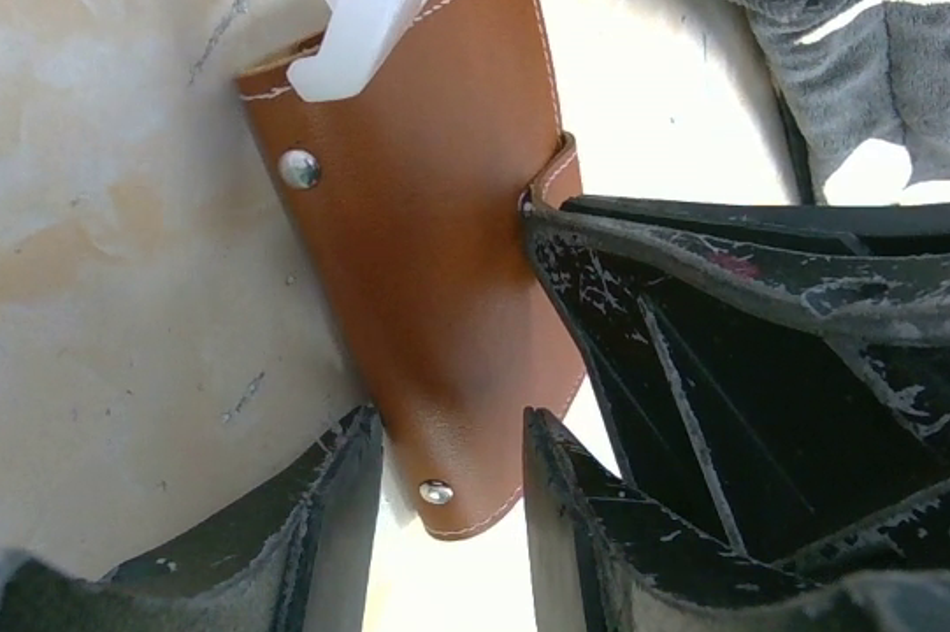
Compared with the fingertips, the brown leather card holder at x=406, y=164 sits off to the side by 0.6 centimetres left.
